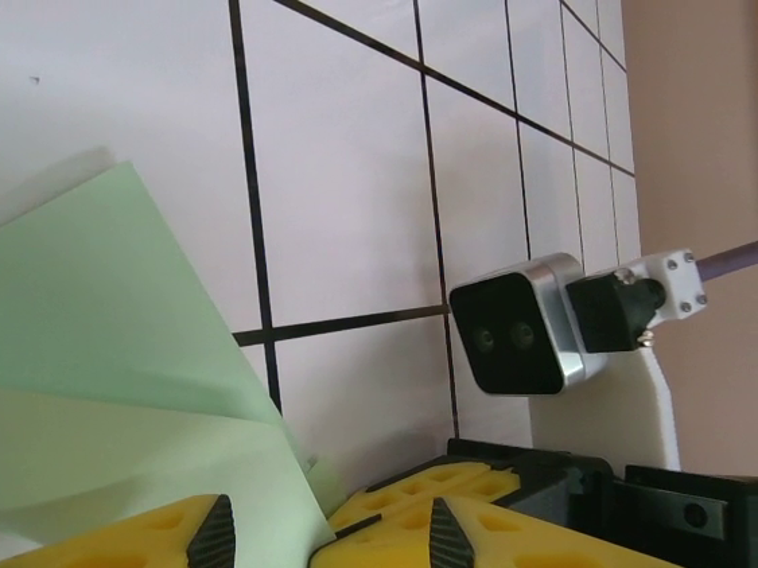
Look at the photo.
The paper @ (100, 350) sits 6.0cm from the gripper's fingertips.
